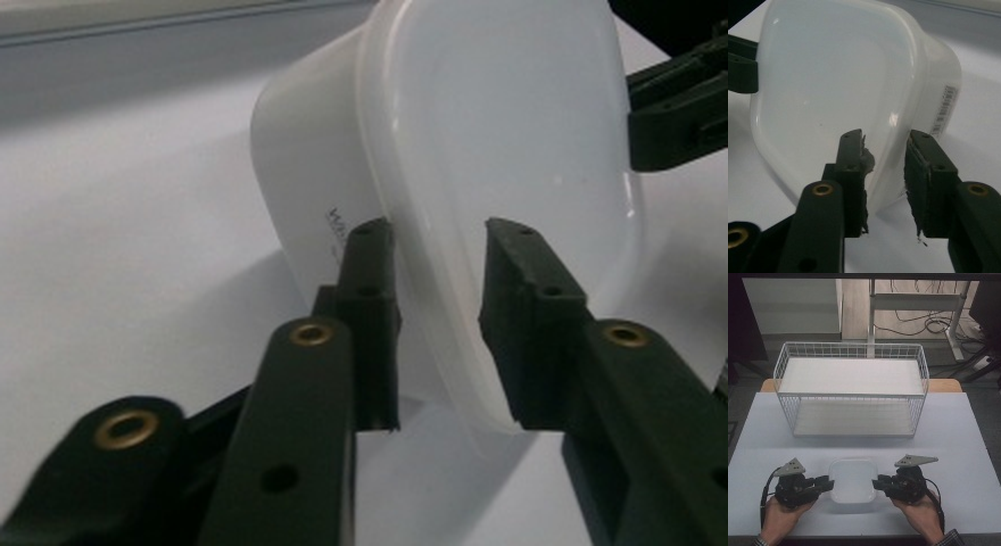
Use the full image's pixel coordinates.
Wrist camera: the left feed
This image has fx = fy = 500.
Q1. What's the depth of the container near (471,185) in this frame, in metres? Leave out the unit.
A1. 0.121

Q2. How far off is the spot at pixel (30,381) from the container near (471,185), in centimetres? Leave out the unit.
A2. 13.1

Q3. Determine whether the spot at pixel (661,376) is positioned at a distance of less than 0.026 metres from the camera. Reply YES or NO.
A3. NO

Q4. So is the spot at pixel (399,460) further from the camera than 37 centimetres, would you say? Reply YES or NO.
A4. NO

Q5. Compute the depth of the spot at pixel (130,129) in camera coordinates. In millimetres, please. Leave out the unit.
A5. 205

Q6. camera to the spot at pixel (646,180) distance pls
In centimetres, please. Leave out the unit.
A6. 32.4

